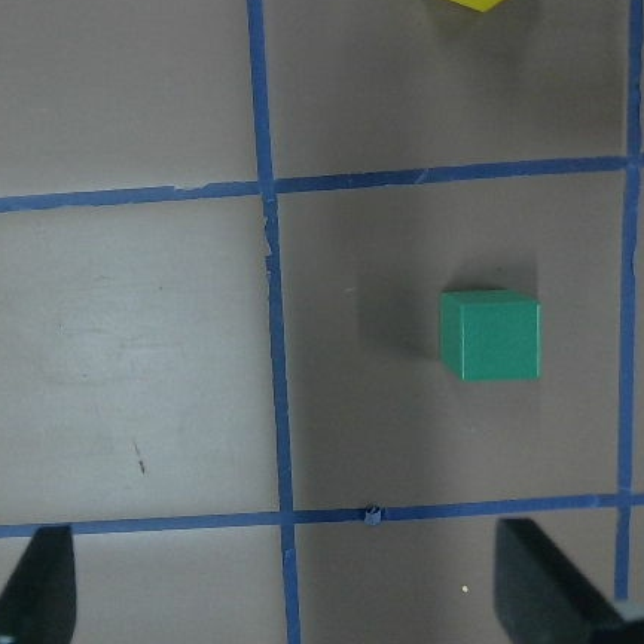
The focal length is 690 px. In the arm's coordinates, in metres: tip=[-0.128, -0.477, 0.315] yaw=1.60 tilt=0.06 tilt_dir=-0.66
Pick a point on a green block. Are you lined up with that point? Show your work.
Green block: pixel (491, 327)
Spot straight below the gripper: (261, 302)
Gap right in the image ≈ 0.143 m
Gap up in the image ≈ -0.009 m
Image right, in the arm's axes = (cos(yaw), sin(yaw)) = (cos(1.60), sin(1.60)) = (-0.029, 1.000)
Image up, in the arm's axes = (-sin(yaw), cos(yaw)) = (-1.000, -0.029)
Move = gap right · image right + gap up · image up = 0.143 · (-0.029, 1.000) + (-0.009) · (-1.000, -0.029) = (0.005, 0.143) m
Goal = tip + move = (-0.128, -0.477) + (0.005, 0.143) = (-0.123, -0.334) m
Length of the move = √(0.005² + 0.143²) = 0.143 m
Lined up (within 0.02 m)? 0.143 ≥ 0.02, so no
